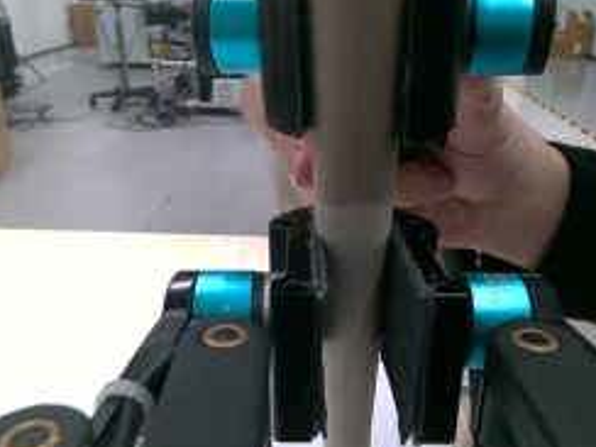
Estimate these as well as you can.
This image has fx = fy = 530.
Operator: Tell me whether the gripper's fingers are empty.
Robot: No, they're holding a pale rod.
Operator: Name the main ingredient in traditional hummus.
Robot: Chickpeas.
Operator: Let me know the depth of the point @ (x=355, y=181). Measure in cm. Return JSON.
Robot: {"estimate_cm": 7.6}
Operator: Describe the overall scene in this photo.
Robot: Black gripper fingers with bright blue cylindrical parts are closed around a pale, upright rod-like object, and a person's hand is behind it. A light-coloured tabletop lies below, and the background is an indoor workspace with a grey floor, a wheeled stand, cables and some cardboard boxes.
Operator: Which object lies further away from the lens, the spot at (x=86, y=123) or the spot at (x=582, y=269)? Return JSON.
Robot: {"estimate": "spot at (x=86, y=123)"}
